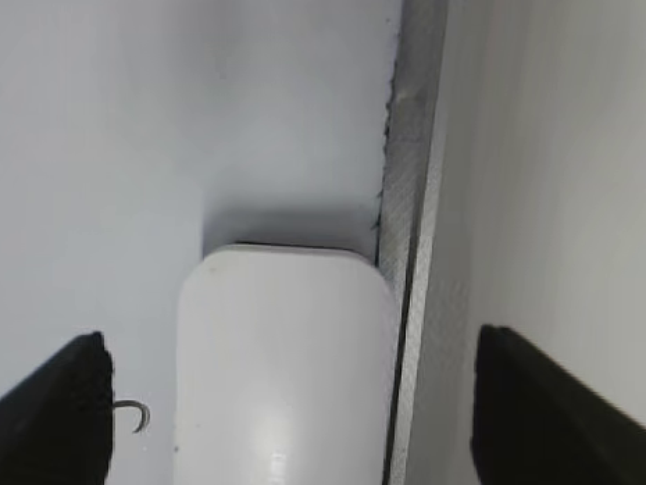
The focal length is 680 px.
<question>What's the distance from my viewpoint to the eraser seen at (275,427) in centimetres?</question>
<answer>20.5 cm</answer>
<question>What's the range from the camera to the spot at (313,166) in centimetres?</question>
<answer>20.9 cm</answer>
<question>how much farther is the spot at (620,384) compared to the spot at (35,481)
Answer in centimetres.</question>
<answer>14.8 cm</answer>
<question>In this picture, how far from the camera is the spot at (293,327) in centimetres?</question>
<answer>19.9 cm</answer>
